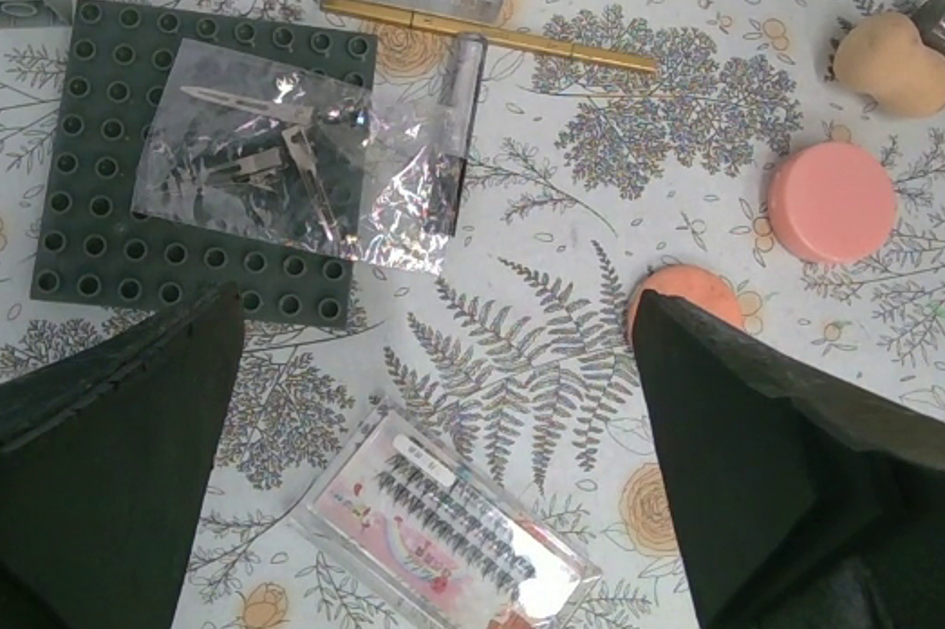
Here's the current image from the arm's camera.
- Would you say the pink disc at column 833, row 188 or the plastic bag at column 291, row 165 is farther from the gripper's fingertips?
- the pink disc
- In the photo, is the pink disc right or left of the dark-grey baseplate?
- right
